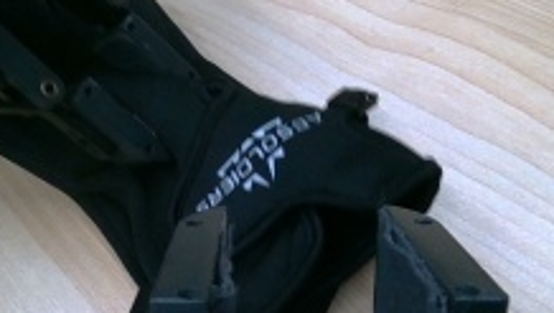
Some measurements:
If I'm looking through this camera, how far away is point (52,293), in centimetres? 19.5 centimetres
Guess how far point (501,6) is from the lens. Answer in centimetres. 22.5 centimetres
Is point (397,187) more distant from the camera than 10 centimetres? yep
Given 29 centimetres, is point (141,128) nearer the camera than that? yep
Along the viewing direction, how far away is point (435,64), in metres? 0.217 metres
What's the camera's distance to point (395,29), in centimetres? 23.0 centimetres
